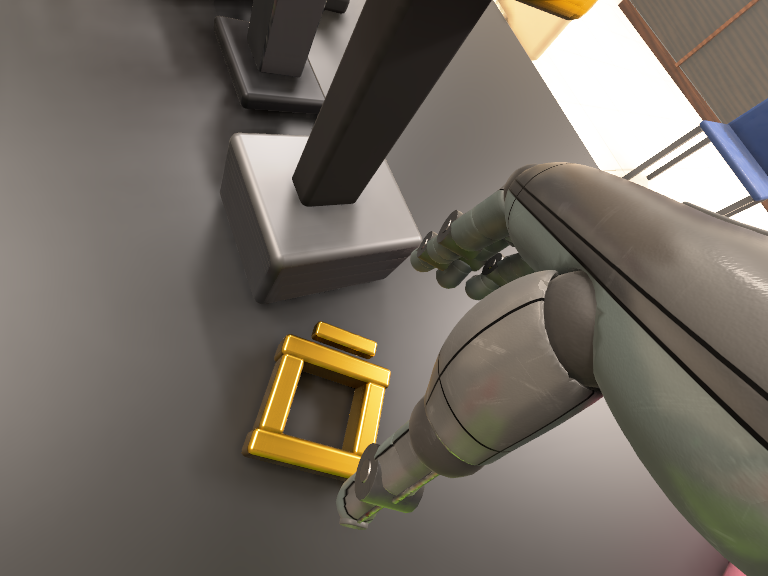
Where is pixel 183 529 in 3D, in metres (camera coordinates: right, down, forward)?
(-0.128, 0.154, 0.246)

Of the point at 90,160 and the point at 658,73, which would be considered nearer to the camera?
the point at 90,160

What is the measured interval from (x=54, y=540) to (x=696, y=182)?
439.3 cm

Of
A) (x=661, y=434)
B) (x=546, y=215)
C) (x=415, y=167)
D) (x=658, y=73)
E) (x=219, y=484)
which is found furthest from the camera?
(x=658, y=73)

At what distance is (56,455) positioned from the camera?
0.764ft

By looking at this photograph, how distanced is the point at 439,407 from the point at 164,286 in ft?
0.895

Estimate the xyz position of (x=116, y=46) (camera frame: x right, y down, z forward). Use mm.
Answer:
(-258, -233, 372)

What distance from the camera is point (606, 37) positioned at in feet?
13.004

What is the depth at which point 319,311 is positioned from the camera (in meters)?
0.354

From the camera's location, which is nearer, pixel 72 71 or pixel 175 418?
pixel 175 418

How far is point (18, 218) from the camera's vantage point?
0.903 ft

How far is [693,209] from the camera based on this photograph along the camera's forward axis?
0.270 feet

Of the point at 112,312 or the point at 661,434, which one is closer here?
the point at 661,434

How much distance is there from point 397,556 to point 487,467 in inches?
4.65

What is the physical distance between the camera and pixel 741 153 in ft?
7.499

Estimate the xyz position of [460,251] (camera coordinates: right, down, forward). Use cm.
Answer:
(3.8, -1.8, 18.9)

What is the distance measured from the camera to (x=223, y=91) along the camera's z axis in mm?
410

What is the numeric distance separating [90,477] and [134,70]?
35.6 cm

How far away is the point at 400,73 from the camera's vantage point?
20.8cm

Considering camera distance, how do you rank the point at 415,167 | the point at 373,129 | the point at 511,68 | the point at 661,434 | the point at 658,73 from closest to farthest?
the point at 661,434 < the point at 373,129 < the point at 415,167 < the point at 511,68 < the point at 658,73

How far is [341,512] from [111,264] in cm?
25.5

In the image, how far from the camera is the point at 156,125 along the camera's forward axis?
0.356 metres

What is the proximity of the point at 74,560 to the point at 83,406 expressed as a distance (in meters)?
0.086
